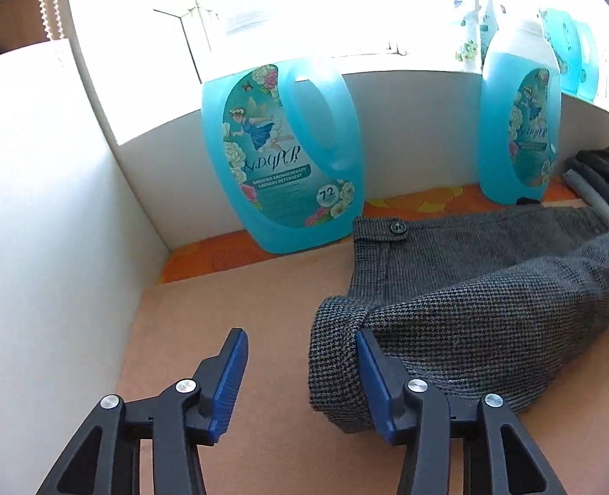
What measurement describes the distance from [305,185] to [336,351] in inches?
7.65

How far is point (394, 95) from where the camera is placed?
0.923 ft

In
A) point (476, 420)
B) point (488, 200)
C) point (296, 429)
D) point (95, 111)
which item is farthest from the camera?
point (488, 200)

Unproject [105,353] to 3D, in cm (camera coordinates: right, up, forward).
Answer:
(-22.1, -11.4, 21.9)

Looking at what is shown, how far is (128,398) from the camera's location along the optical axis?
0.201 m

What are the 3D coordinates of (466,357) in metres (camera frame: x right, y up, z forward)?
(0.080, -0.052, 0.106)

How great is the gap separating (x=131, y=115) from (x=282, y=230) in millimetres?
306

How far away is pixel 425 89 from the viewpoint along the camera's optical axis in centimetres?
27.3

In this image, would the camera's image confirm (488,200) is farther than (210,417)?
Yes

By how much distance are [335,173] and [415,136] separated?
14.2 centimetres

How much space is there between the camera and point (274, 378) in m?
0.201

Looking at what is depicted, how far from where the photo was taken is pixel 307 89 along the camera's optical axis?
0.742 ft

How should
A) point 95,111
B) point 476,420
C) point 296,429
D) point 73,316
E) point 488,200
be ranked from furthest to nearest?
point 488,200 → point 95,111 → point 73,316 → point 296,429 → point 476,420

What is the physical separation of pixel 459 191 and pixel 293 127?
10.72 inches

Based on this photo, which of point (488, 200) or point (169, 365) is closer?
point (169, 365)

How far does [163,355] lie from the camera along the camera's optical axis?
0.782 feet

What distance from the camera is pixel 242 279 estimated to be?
30.4cm

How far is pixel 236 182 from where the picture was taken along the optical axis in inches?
10.64

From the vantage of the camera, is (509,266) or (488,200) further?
(488,200)

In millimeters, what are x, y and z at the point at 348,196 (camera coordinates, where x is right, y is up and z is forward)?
(49, 58, 295)

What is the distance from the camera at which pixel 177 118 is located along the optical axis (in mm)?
283

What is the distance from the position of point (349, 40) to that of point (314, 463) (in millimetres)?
1186

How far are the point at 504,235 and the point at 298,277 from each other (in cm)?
23.2
